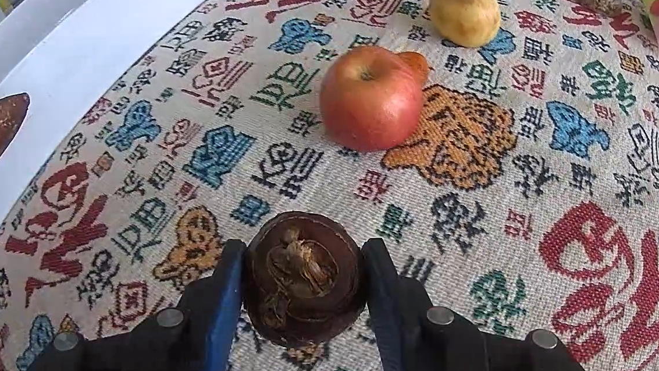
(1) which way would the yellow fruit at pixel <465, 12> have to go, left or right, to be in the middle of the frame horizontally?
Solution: Left
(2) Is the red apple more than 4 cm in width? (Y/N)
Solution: Y
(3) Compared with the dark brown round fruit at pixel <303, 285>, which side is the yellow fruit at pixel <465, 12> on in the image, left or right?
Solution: Right
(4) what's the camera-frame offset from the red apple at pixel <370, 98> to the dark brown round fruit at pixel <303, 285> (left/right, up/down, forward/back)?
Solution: Left: 3.8 cm / down: 7.1 cm / back: 10.0 cm
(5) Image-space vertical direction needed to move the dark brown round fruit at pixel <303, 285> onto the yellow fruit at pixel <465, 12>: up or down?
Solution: Up
